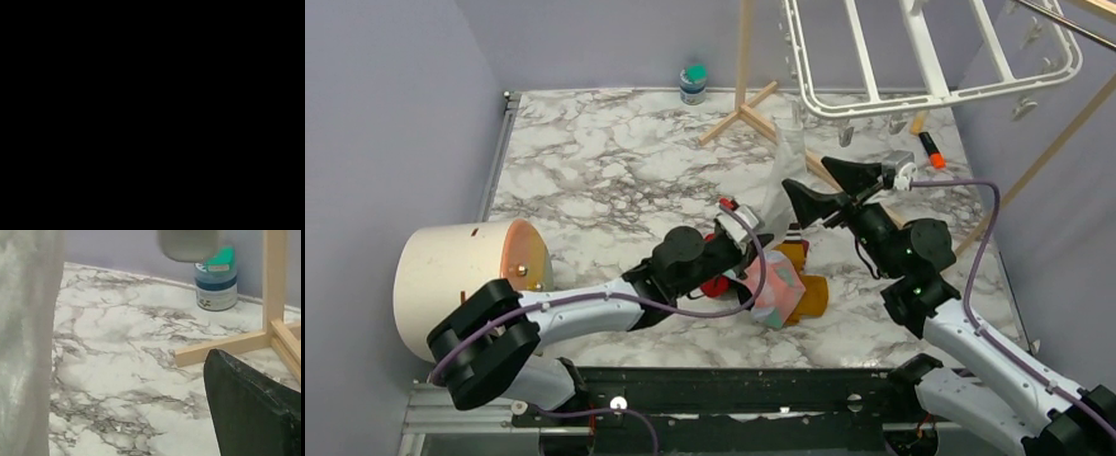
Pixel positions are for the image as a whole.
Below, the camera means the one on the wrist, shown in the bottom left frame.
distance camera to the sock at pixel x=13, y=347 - 6.8 in
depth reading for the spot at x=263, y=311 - 23.0 in
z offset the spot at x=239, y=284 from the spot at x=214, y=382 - 22.7 in
